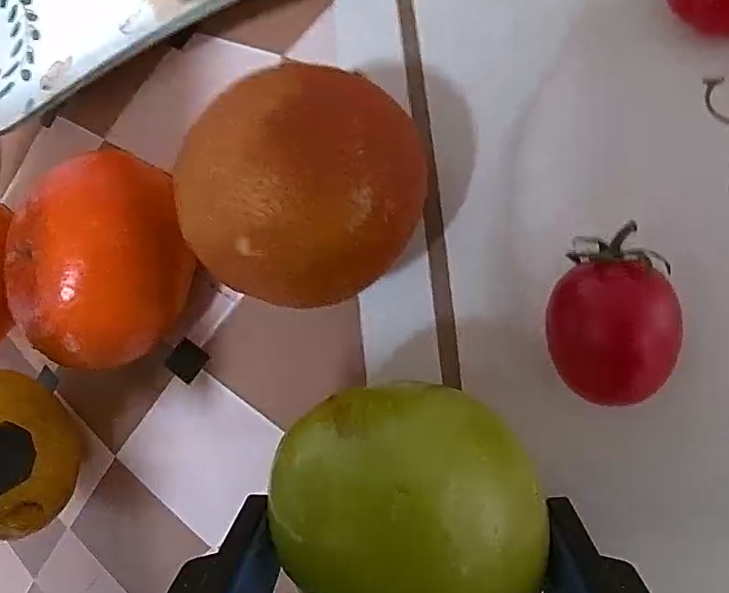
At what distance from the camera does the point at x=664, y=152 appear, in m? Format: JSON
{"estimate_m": 0.118}
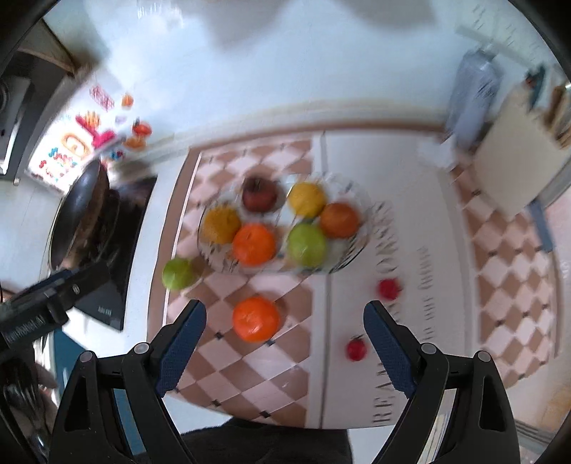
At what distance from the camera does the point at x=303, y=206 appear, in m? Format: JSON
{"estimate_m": 0.305}
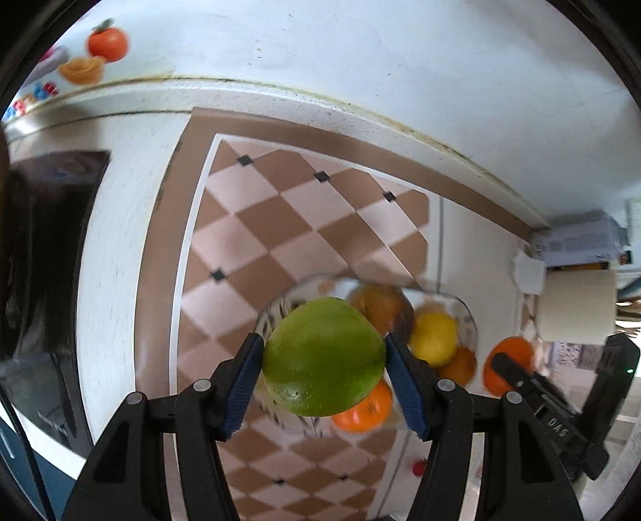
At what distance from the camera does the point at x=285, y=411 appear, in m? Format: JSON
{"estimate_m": 0.206}
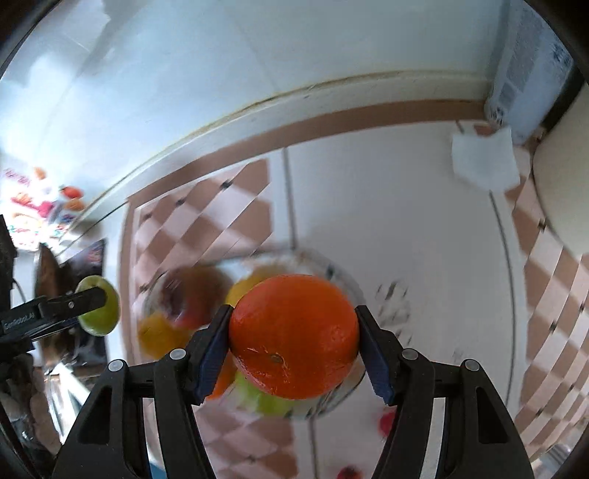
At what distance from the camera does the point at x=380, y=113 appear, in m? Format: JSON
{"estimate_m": 0.224}
